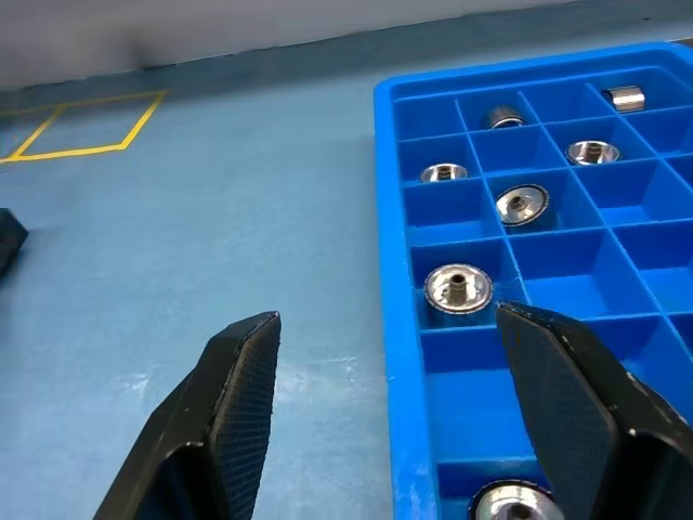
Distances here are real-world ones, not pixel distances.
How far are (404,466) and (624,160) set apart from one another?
0.24 meters

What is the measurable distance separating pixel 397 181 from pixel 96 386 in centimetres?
23.6

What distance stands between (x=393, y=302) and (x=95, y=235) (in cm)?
30.9

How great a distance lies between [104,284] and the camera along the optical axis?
340 millimetres

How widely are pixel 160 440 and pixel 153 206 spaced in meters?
0.39

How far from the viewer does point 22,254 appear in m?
0.38

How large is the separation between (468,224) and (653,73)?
0.626 feet

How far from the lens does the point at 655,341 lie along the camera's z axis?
0.20 meters

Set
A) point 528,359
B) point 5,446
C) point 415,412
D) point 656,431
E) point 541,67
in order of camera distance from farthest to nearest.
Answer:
point 541,67 > point 5,446 > point 415,412 > point 528,359 > point 656,431

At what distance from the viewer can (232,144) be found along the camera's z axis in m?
0.46

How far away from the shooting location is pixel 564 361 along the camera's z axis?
7.3cm

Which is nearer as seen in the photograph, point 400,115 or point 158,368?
point 158,368

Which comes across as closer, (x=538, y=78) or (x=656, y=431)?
(x=656, y=431)

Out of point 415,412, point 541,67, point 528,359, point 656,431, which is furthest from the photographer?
point 541,67

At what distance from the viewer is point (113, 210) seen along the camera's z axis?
411 mm

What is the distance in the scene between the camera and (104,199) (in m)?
0.43

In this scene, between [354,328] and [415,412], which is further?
[354,328]

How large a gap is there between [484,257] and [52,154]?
0.54 meters

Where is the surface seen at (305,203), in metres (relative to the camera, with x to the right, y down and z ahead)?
(-0.035, -0.051, 0.371)

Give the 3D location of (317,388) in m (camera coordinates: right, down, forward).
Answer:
(-0.017, 0.073, 0.248)

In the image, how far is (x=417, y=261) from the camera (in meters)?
0.26

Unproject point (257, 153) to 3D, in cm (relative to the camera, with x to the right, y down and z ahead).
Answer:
(-9.3, -11.3, 44.2)

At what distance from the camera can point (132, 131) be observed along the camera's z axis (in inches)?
20.72
